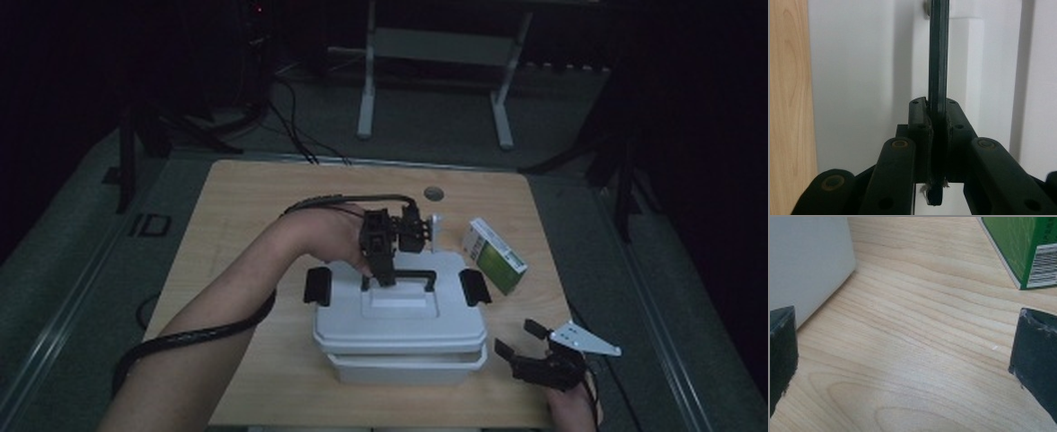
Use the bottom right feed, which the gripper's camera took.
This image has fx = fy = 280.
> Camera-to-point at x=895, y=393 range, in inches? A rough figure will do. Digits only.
6
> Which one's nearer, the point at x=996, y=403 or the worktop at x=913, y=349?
point at x=996, y=403
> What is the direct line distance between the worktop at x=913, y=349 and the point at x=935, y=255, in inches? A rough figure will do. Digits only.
4
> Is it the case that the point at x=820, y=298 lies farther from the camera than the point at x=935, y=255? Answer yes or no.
No
